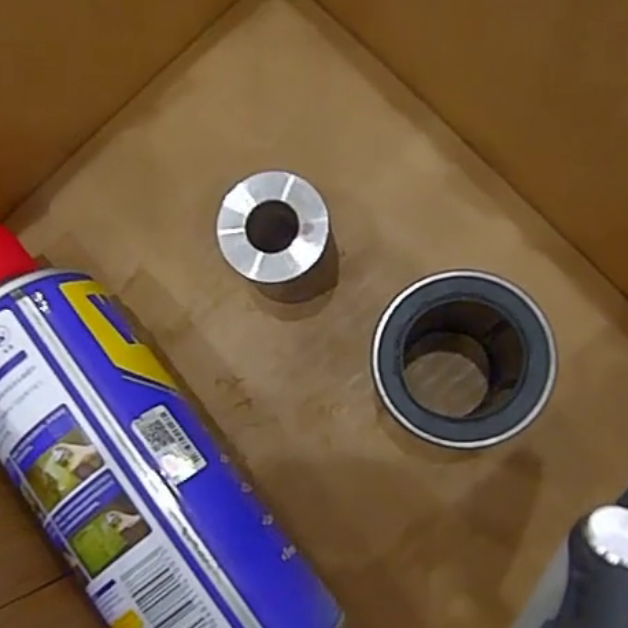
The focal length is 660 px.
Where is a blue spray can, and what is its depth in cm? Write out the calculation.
Location: (136, 481)
Edges: (40, 520), (198, 415)
Apparent size = sqrt((198 - 40)**2 + (520 - 415)**2) = 190 px
Physical size ~ 6.0 cm
Depth = focal length * physical size / apparent size = 660 * 6.0 / 190 = 20.8 cm
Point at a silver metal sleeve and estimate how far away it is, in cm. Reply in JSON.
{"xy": [273, 231], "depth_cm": 23.0}
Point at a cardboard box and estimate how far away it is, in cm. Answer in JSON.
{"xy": [597, 99], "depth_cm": 17.1}
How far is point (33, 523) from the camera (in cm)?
23.5
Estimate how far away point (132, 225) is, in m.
0.281
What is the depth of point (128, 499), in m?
0.200
